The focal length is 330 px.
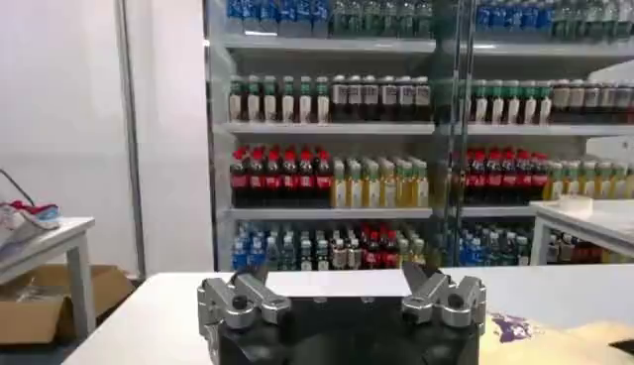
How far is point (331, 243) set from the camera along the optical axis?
1.492 meters

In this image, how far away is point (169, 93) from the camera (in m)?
1.891

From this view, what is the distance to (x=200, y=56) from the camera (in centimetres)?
186.7

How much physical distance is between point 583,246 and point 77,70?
2771 millimetres

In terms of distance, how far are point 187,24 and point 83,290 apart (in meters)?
1.488

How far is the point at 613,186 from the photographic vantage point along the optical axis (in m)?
1.459

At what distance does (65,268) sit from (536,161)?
2.617 meters

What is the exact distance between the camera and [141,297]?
0.535 meters

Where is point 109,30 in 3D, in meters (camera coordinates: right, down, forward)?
(-1.178, -0.881, 1.827)

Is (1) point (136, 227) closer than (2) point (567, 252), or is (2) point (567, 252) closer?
(2) point (567, 252)

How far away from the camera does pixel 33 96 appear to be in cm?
186.5

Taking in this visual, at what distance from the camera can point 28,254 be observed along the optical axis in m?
0.766

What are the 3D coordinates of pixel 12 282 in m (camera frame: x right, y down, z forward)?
(-1.685, 0.524, 1.791)

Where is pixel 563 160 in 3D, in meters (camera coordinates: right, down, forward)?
(1.163, -0.126, 1.540)

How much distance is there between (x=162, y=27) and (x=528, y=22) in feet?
6.057

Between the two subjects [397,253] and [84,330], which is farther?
[397,253]

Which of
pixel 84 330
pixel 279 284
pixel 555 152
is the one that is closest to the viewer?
pixel 279 284

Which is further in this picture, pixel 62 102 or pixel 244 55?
pixel 62 102

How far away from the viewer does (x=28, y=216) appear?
0.833 metres

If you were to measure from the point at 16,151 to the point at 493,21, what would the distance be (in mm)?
2627

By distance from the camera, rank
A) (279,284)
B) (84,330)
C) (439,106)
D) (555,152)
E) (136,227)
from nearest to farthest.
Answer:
(279,284) → (84,330) → (439,106) → (555,152) → (136,227)

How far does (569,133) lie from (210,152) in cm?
153.3

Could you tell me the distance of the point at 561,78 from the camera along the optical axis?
170.9cm
